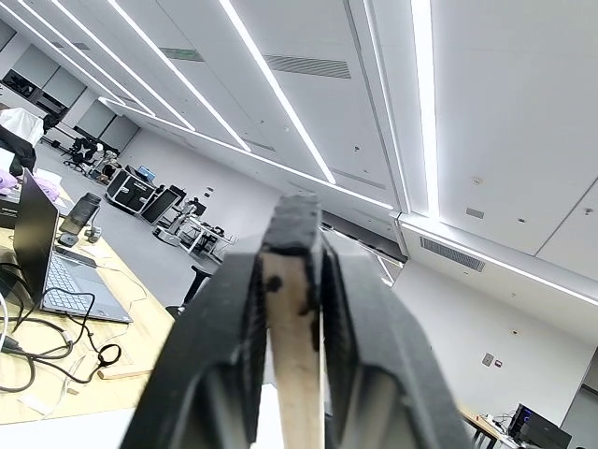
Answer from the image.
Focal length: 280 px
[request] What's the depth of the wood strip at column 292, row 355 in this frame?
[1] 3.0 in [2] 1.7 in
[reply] 1
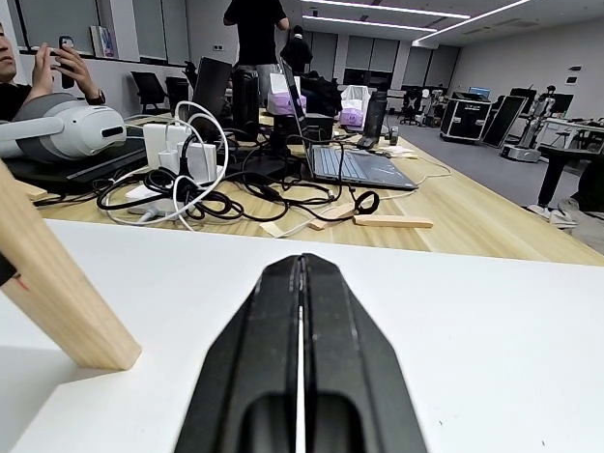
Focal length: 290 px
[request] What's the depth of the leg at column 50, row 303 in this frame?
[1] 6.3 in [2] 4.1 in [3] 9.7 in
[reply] 1
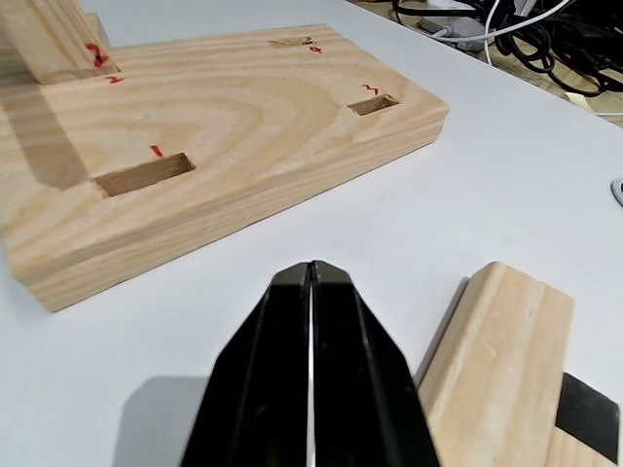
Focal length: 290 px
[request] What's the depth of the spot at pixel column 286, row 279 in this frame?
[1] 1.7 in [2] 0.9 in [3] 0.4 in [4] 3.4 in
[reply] 4
